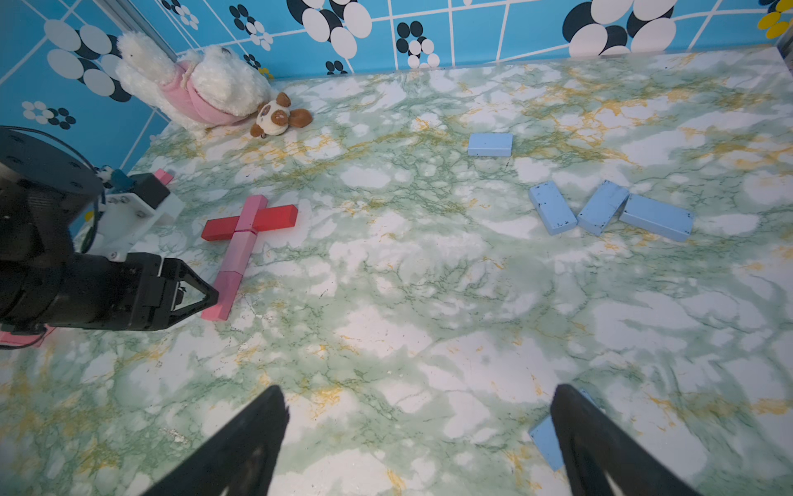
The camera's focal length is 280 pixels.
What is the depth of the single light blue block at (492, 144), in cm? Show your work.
True size ≈ 5.8 cm
Edges: (469, 144), (511, 145)
Size in the image = √((511 - 469)² + (145 - 144)²) = 42 px
Distance from the camera = focal length × true size / size in the image = 280 × 5.8 / 42 = 38.7 cm
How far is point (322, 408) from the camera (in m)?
0.286
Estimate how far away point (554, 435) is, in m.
0.236
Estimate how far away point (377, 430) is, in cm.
26.7
